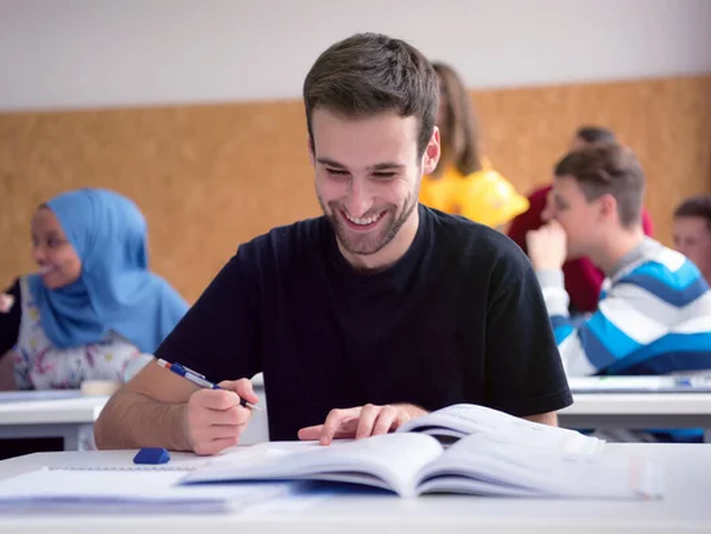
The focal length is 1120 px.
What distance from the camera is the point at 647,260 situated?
9.22 feet

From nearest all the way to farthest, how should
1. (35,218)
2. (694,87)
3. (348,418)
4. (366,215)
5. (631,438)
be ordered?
(348,418) < (366,215) < (631,438) < (35,218) < (694,87)

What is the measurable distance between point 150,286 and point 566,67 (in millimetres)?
3658

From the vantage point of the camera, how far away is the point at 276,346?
1.71 meters

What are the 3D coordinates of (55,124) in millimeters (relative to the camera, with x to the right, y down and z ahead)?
(-1856, -879, 6945)

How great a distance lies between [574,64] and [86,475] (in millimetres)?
5586

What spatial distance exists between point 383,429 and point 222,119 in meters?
5.58

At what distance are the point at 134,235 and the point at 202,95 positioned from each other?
339cm

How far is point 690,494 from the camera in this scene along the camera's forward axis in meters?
1.00

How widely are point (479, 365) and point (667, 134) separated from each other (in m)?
4.94

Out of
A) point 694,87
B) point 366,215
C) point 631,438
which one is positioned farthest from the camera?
point 694,87

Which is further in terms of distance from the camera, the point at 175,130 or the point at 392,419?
the point at 175,130

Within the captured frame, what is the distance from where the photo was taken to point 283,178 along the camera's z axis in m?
6.71

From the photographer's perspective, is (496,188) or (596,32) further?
(596,32)

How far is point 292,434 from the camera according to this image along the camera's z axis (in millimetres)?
1714

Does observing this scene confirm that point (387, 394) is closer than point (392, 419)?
No

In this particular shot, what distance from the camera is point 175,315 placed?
3385 mm

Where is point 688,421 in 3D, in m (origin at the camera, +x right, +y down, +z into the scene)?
(0.65, 0.30, 2.17)

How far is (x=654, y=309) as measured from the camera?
8.91 feet

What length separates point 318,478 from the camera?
1.06 meters

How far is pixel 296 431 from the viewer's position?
1710 mm

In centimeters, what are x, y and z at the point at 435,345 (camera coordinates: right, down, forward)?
(12, 11, 165)

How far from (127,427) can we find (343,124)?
53 centimetres
